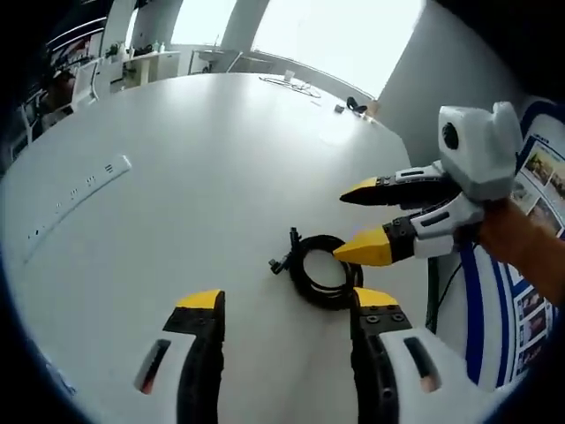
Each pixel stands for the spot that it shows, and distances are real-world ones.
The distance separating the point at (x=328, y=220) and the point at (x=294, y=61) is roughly 229.8 centimeters.
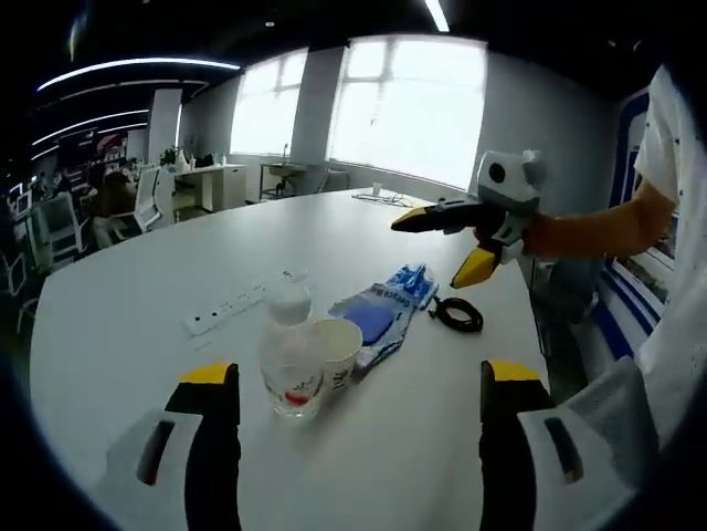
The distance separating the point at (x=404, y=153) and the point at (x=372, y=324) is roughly 239.9 centimeters.
